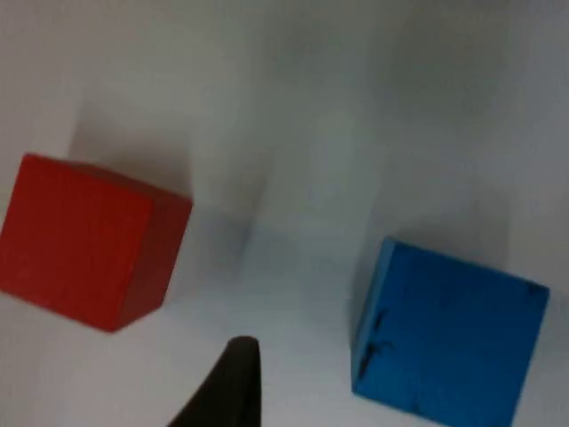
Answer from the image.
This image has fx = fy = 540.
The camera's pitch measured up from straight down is 6 deg.
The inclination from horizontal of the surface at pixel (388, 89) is 0 deg.
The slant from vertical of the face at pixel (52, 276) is 89 deg.
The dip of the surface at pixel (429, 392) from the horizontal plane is 1 deg.
